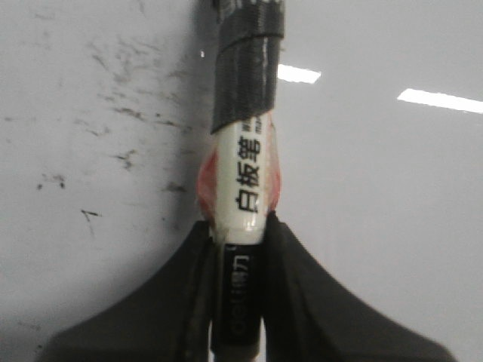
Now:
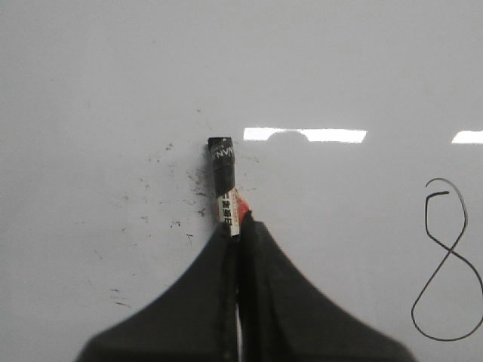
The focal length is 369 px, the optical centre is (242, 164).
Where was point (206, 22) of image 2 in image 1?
out of view
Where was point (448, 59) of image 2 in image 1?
out of view
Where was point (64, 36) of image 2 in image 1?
out of view
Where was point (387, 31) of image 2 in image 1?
out of view
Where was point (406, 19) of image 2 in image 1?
out of view
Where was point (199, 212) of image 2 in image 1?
[120, 158]
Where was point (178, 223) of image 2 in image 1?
[58, 181]
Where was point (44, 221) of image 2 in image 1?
out of view
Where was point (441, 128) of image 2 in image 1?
out of view
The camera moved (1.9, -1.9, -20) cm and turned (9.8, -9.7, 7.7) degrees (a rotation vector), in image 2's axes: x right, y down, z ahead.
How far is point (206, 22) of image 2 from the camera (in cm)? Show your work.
Same point in image 1: out of view, so can't triangulate
Depth by eye: about 32.5 cm
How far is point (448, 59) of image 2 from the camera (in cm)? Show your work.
Same point in image 1: out of view, so can't triangulate
Depth by eye: about 34.0 cm
